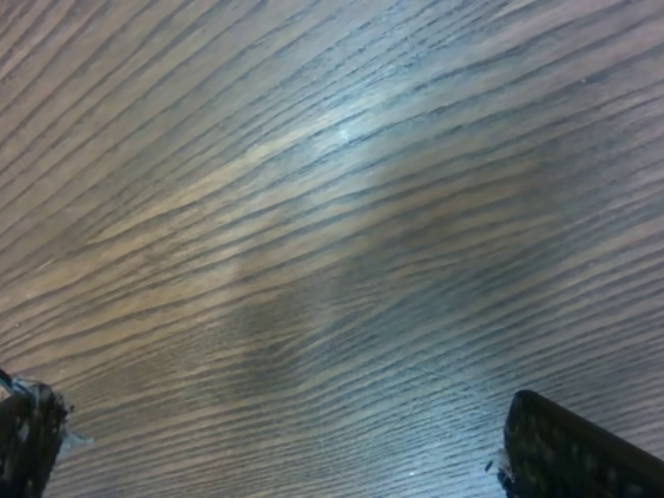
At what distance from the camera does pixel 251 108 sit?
0.165 meters

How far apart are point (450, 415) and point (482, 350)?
1.13 inches

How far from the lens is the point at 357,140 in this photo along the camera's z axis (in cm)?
16.1

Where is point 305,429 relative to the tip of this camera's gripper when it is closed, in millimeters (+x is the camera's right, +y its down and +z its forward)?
(-2, 41, 92)

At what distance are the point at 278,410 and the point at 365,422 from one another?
0.119 ft

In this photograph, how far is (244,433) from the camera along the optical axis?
0.630ft

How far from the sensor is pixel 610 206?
15.2 cm

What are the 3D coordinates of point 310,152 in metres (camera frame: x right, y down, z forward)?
(-0.008, -0.035, 0.164)

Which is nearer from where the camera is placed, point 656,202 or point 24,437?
point 24,437

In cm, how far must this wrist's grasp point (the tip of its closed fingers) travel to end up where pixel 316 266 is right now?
8.3

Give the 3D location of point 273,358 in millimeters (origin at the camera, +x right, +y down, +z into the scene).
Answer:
(-24, 45, 183)

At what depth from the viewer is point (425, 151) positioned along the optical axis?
15.8 centimetres

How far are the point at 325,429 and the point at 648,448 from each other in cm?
11.3

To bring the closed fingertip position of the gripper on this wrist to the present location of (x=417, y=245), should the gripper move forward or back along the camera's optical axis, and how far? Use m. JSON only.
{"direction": "forward", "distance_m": 0.070}

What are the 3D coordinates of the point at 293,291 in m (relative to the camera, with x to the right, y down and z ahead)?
(-0.015, 0.017, 0.176)

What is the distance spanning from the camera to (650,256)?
153 millimetres

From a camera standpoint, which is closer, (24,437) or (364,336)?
(24,437)

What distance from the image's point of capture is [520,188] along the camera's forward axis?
6.11 inches

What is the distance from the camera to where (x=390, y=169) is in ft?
0.528

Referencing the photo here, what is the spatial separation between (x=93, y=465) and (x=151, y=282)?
0.341 feet

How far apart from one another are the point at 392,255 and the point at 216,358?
0.086 meters

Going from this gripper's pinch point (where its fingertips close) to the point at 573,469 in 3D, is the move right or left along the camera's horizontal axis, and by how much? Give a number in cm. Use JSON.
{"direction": "right", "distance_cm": 4.9}

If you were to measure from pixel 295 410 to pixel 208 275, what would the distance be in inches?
2.61

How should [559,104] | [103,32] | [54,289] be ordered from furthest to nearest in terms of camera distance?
[54,289] > [103,32] > [559,104]

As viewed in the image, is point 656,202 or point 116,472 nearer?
point 656,202

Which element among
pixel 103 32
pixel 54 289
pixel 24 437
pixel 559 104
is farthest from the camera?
pixel 54 289

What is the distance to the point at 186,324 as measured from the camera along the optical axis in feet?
0.613
